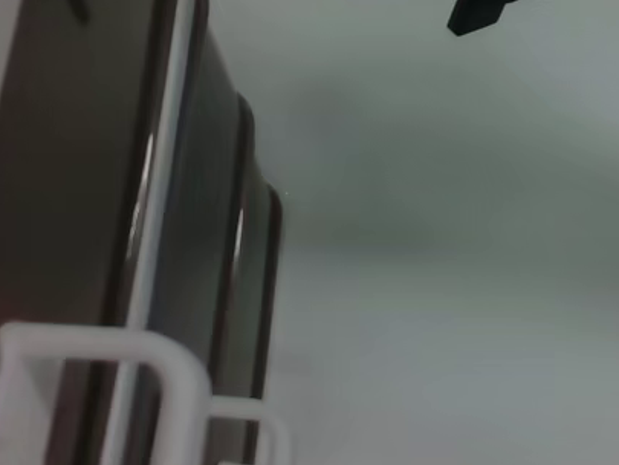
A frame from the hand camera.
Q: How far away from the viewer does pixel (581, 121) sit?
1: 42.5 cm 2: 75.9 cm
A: 1
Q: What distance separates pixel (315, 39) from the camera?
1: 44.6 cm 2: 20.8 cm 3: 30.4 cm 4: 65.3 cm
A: 1
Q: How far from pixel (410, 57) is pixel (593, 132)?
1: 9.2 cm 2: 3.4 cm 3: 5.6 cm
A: 1
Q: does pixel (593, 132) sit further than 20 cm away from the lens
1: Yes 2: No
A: 1
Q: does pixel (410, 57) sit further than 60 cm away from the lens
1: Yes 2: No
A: 2
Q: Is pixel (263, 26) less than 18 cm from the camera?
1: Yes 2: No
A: 2
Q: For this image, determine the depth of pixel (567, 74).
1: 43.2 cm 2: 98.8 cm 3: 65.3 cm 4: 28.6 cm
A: 1
